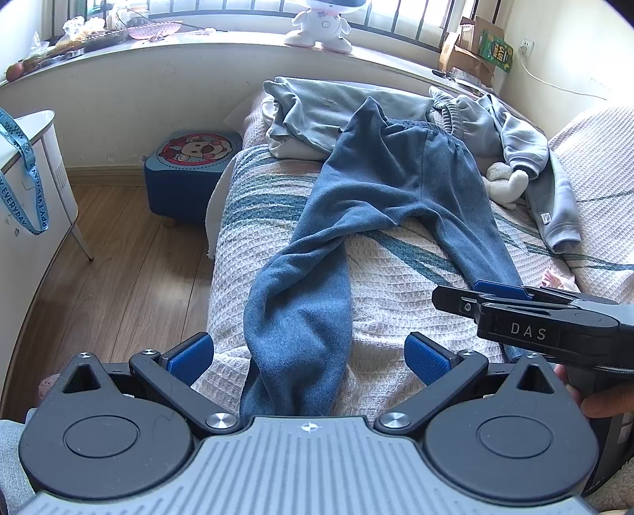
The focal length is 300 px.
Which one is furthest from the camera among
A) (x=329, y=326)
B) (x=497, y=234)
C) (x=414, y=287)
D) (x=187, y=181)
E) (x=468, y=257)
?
(x=187, y=181)

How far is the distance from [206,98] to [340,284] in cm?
77.1

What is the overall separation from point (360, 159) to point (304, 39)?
1.790 ft

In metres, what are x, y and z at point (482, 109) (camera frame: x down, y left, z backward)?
(-0.349, -0.393, -0.515)

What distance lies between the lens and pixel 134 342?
0.57 metres

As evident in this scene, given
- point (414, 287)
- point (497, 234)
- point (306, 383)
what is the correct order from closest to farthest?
point (306, 383) < point (414, 287) < point (497, 234)

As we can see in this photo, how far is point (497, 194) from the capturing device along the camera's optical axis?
0.47 metres

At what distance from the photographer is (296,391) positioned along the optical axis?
18.0 centimetres

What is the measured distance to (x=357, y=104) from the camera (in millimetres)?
451

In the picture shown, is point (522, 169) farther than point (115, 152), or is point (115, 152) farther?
point (115, 152)

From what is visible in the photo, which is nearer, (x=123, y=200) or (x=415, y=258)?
(x=415, y=258)

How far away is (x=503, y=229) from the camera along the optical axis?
41.7 cm

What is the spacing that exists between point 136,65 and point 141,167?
0.37m

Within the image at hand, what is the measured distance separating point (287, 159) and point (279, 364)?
12.30 inches

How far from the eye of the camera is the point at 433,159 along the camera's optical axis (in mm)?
396

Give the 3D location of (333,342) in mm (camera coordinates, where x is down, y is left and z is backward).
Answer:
(57, -18, -210)

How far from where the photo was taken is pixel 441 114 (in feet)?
1.80

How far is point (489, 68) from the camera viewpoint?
34.65 inches

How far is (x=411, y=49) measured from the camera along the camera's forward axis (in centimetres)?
100.5

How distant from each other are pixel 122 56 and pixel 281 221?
32.45 inches

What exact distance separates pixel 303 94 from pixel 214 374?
0.42 metres

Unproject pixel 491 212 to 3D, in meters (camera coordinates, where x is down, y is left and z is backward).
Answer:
(-0.082, -0.292, -0.399)
